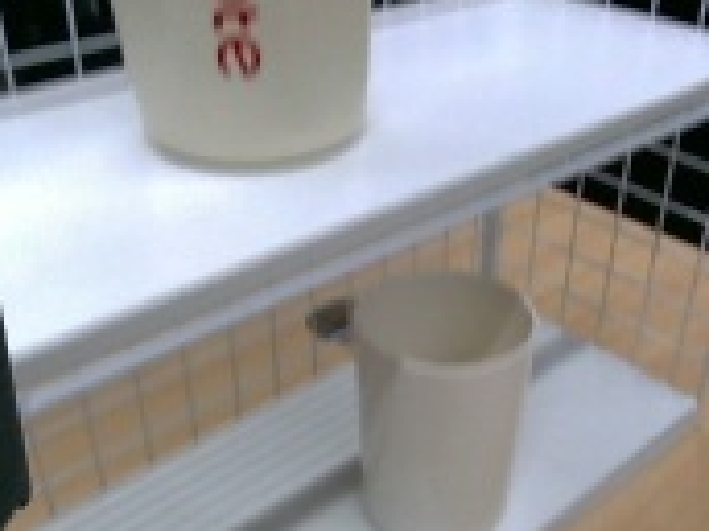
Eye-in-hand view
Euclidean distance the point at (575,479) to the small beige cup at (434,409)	5 in
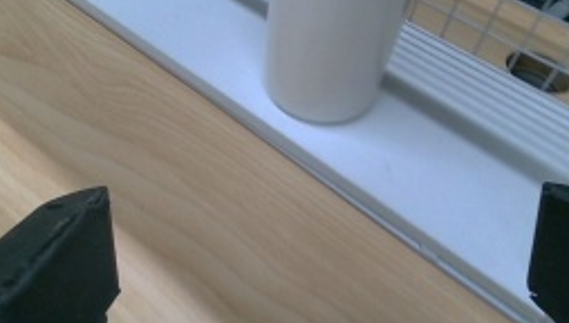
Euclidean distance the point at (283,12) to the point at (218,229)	4 in
